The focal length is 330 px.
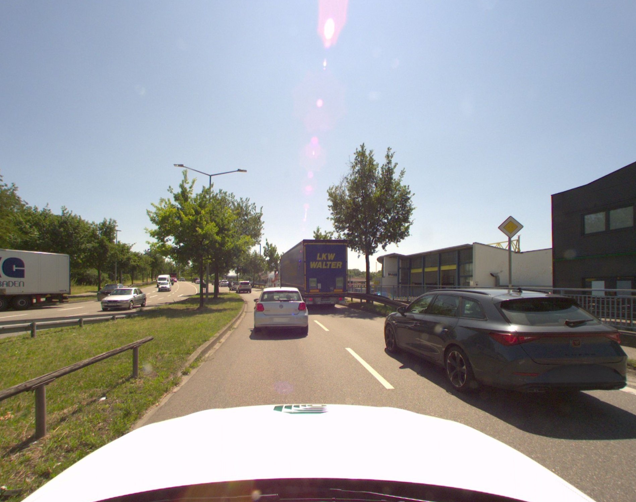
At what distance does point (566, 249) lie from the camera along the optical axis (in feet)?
64.7

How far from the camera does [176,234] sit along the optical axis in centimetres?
1753

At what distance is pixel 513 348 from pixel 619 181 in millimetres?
19109

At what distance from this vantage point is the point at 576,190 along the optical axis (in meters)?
19.6

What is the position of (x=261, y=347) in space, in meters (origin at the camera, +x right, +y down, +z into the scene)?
(-1.39, 2.32, 7.66)

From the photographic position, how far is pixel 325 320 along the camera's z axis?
13.3m

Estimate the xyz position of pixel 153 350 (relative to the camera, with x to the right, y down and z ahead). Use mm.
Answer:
(-3547, 2108, 6566)

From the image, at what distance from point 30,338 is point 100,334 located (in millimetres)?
1632

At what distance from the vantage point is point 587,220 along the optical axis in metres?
18.9

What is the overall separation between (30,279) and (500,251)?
130 ft

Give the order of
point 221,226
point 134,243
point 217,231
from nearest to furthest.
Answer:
point 217,231
point 221,226
point 134,243

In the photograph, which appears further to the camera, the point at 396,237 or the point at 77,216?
the point at 77,216

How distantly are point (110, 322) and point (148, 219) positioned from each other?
6495mm

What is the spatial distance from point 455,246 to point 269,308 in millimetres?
29697

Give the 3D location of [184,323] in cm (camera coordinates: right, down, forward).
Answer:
(-488, 260, 1133)

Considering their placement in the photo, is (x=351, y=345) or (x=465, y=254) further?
(x=465, y=254)

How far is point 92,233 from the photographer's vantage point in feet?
118

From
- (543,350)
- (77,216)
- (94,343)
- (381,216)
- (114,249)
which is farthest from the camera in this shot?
(114,249)

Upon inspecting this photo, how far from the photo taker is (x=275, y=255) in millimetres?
56463

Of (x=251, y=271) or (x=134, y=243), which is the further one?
(x=251, y=271)

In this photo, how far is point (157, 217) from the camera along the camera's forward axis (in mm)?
16990

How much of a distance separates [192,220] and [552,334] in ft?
54.3

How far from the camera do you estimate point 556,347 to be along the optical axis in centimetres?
375
